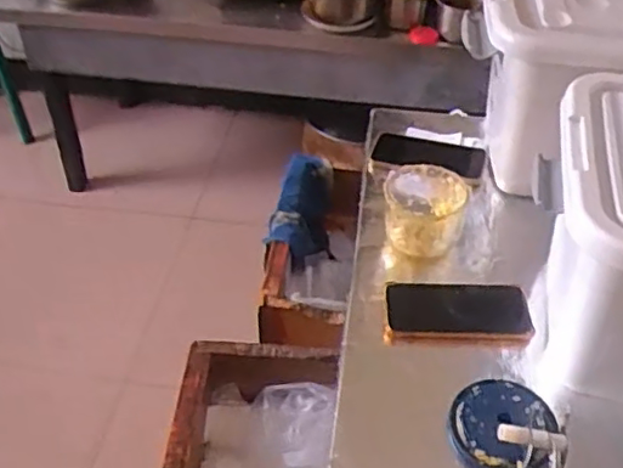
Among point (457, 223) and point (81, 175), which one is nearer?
point (457, 223)

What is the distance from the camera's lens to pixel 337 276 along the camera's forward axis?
1.05 m

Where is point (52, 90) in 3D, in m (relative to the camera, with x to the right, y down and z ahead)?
(-0.963, -0.534, 2.669)

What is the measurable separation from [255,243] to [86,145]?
3.000 ft

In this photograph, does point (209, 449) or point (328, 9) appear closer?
point (209, 449)

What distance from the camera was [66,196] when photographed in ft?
8.08

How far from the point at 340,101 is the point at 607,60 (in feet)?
4.02

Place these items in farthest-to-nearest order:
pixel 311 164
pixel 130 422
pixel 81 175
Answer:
pixel 81 175, pixel 130 422, pixel 311 164

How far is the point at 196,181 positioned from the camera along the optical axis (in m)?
2.39

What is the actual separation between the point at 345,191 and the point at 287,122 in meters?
1.55

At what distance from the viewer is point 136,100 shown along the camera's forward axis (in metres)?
2.73

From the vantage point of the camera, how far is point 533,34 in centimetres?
81.7

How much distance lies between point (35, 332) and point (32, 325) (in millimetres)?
24

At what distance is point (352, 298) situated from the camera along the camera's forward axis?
2.753ft

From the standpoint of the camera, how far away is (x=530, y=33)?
0.82 m

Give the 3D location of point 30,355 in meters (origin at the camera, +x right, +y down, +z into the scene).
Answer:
(-0.764, 0.331, 1.955)

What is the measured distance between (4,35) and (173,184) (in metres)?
0.87

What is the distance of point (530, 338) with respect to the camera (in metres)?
0.80

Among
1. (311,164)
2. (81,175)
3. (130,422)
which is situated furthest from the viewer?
(81,175)

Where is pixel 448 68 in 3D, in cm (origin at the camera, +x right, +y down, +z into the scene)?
(36.4, -43.8, 188.1)

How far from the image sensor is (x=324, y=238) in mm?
1214

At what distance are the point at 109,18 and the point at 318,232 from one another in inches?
42.62

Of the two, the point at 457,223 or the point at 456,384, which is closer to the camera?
the point at 456,384
